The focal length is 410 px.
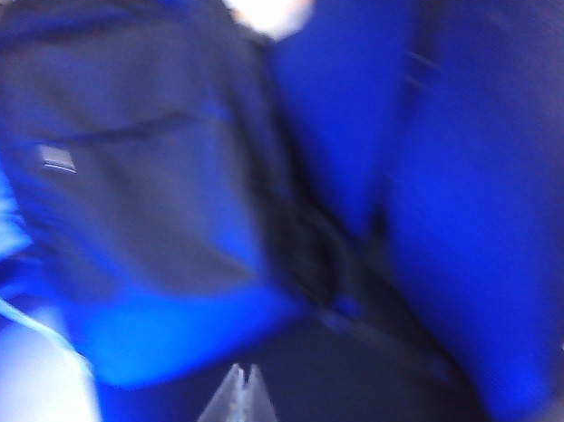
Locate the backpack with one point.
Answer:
(128, 175)

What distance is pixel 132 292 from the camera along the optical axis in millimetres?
444

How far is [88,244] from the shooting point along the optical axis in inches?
17.47

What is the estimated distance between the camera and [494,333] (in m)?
0.338

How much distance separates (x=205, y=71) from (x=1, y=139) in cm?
22.6

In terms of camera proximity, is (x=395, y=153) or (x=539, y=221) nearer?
(x=539, y=221)

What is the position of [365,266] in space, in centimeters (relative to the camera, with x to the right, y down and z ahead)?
(10.8, 7.2, 53.2)

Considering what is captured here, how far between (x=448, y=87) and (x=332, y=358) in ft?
1.034

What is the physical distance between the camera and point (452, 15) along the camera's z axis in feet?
0.943

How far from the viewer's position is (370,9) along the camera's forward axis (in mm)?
350

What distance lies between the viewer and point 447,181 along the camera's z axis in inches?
13.43

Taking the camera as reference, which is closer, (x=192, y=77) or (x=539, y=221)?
(x=539, y=221)

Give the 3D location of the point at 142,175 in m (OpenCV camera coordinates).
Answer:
(-0.153, -0.039, 0.457)

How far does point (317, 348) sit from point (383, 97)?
0.953ft

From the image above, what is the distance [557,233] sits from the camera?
260 mm

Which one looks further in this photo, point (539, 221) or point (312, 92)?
point (312, 92)

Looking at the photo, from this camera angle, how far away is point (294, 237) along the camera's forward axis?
0.509 metres

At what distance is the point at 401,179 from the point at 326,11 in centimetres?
17.6
